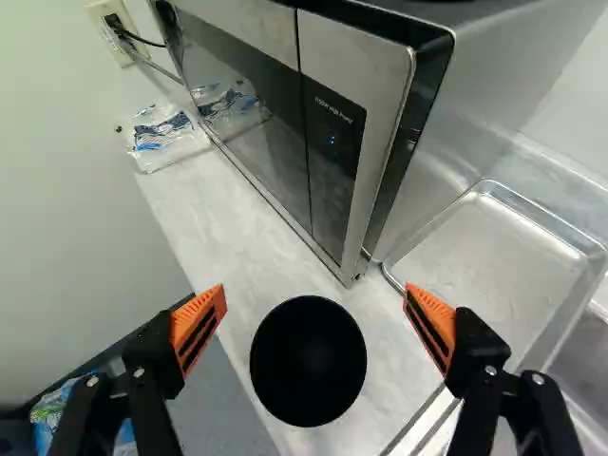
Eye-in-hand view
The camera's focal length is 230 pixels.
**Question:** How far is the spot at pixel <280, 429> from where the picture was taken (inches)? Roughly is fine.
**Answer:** About 11 inches

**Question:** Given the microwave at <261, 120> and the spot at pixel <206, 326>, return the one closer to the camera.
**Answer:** The spot at pixel <206, 326>

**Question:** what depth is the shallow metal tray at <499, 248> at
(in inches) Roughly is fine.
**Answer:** About 16 inches

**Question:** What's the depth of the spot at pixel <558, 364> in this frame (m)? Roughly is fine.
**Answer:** About 0.39 meters

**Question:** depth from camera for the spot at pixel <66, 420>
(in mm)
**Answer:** About 83 millimeters

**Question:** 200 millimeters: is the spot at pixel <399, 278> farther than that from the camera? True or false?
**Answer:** True

